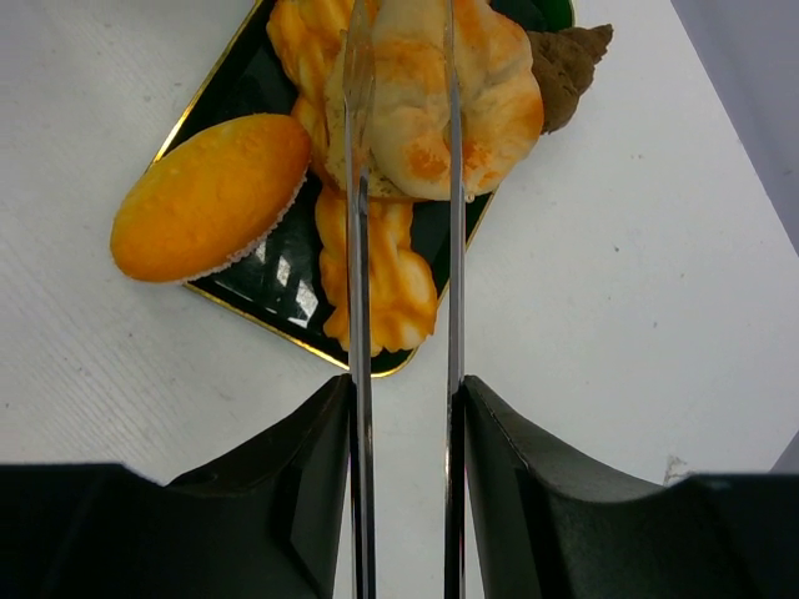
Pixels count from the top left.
(1) Which side of the pale bun at column 499, row 101, right or left as the camera sees it, would you poke so that it slides farther from the oval orange bun at column 210, row 192?
Solution: Left
(2) To back away from the tray at column 269, row 276, should the gripper move toward the right or left side of the image?
Solution: Right
